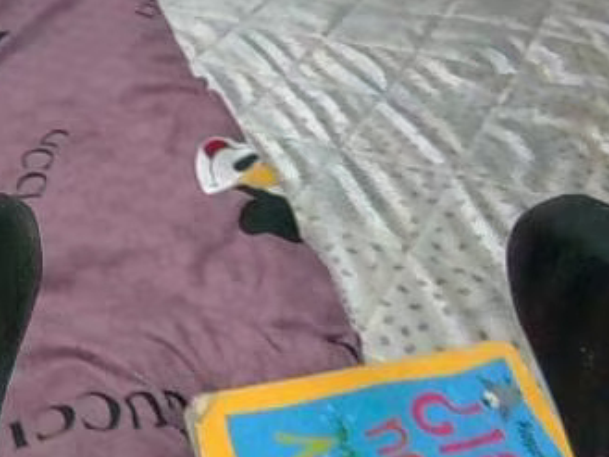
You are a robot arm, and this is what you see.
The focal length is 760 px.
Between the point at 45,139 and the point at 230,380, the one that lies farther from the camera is the point at 45,139.
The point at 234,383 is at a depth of 14.9 inches.
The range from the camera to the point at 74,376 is 14.0 inches.
